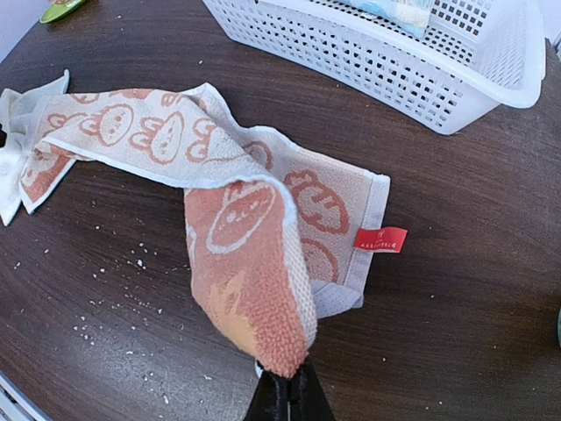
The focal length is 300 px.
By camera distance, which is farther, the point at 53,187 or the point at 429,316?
the point at 53,187

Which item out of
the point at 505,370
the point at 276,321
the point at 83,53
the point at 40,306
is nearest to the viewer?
the point at 276,321

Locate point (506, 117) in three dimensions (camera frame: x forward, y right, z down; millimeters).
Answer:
(258, 248, -101)

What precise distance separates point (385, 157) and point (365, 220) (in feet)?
0.205

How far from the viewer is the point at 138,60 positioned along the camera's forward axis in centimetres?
32.0

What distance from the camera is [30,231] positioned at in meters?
0.240

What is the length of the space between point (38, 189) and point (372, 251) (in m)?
0.334

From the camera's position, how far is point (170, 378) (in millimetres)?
189

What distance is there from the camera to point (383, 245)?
20.5 centimetres

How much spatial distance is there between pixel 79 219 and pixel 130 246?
0.235 feet

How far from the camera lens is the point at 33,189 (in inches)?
9.40

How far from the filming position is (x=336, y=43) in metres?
0.211

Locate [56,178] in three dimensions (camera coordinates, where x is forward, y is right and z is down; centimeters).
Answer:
(25.3, -24.5, -3.2)

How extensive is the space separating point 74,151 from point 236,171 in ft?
0.607

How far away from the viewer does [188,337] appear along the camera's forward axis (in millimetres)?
201

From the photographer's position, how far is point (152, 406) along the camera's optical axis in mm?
180

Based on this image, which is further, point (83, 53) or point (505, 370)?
point (83, 53)

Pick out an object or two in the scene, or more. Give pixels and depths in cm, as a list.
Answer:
- small red label (380, 239): 20.9 cm
